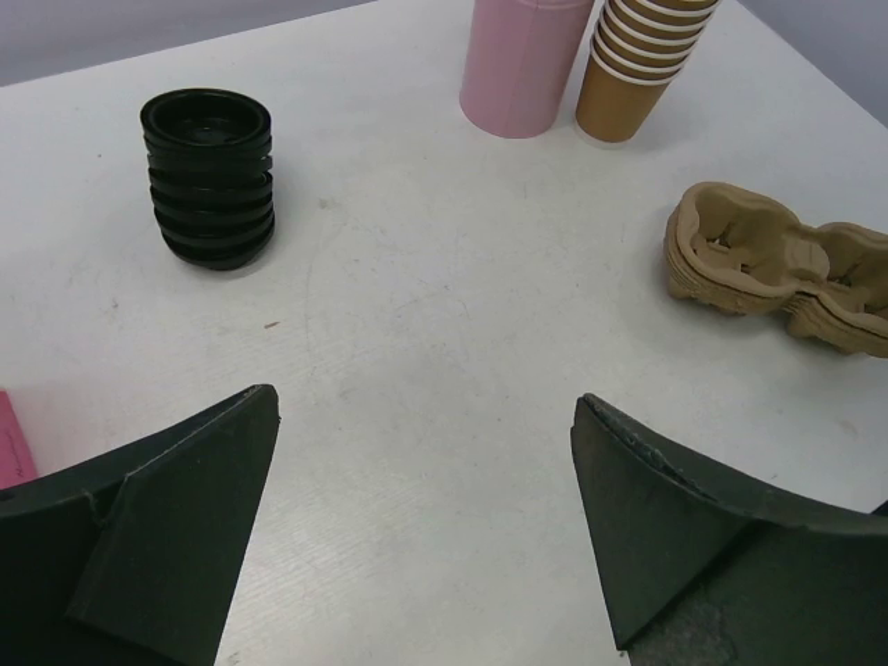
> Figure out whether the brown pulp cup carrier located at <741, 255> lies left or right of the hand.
Right.
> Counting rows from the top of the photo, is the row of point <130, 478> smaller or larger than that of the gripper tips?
Larger.
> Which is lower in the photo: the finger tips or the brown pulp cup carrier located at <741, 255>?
The finger tips.
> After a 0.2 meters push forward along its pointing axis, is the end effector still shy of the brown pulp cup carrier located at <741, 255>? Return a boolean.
true
